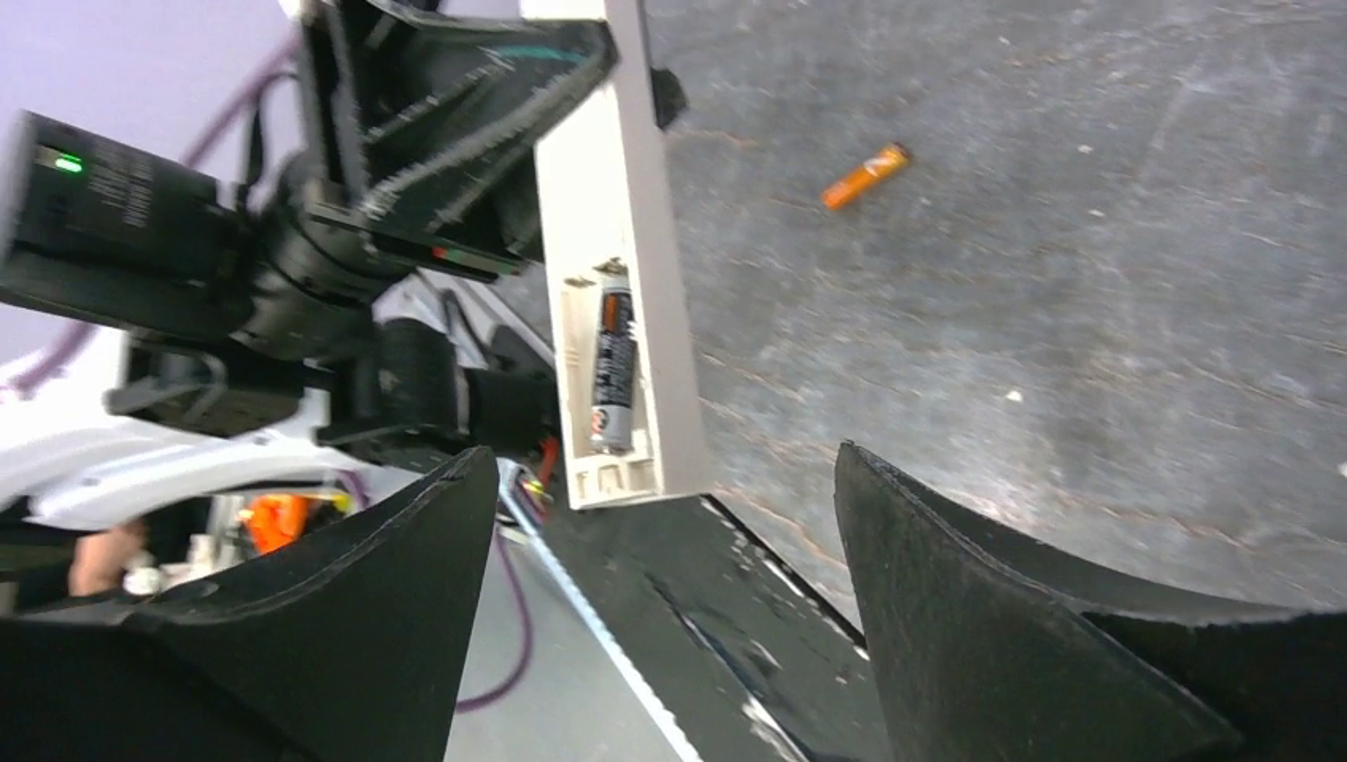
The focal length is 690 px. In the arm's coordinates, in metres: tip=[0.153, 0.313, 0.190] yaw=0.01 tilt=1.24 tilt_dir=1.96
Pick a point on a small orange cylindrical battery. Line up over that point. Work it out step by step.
Small orange cylindrical battery: pixel (890, 159)
Going straight down, the gripper lands at: (1001, 482)
Offset right in the picture ≈ -0.031 m
Offset up in the picture ≈ 0.146 m
Picture right, in the arm's axes = (cos(yaw), sin(yaw)) = (cos(0.01), sin(0.01)) = (1.000, 0.010)
Picture up, in the arm's axes = (-sin(yaw), cos(yaw)) = (-0.010, 1.000)
Move = offset right * picture right + offset up * picture up = -0.031 * (1.000, 0.010) + 0.146 * (-0.010, 1.000) = (-0.032, 0.146) m
Goal = tip + move = (0.153, 0.313) + (-0.032, 0.146) = (0.121, 0.459) m
Distance to move = sqrt((-0.032)^2 + 0.146^2) = 0.149 m
Already lined up (within 0.02 m)? 0.149 >= 0.02, so no
